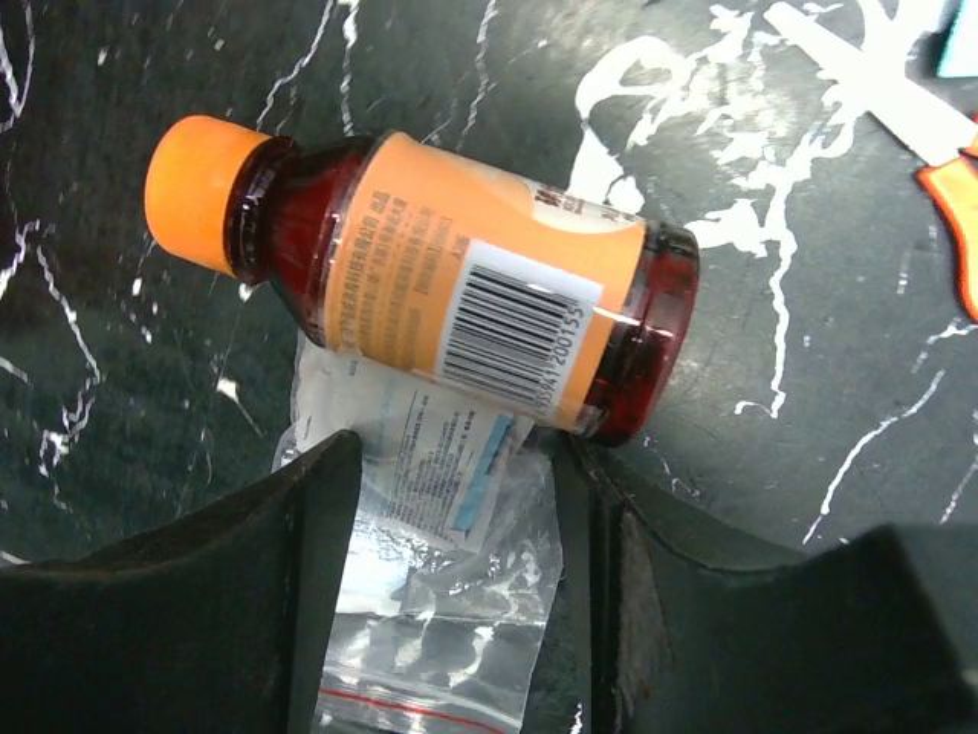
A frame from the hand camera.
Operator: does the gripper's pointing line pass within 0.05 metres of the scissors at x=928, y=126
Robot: No.
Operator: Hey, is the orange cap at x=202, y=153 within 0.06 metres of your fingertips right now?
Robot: No.
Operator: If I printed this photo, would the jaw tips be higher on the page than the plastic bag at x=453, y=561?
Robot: Yes.
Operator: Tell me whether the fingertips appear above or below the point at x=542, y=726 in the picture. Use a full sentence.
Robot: In the picture, the fingertips are above the point at x=542, y=726.
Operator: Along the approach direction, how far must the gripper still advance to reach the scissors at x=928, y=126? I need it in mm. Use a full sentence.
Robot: Looking down the gripper's axis, the fingertips are behind the scissors at x=928, y=126 by 29 millimetres.
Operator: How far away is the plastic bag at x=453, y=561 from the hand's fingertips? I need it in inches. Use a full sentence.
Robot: The plastic bag at x=453, y=561 sits 1.8 inches from the gripper's fingertips.
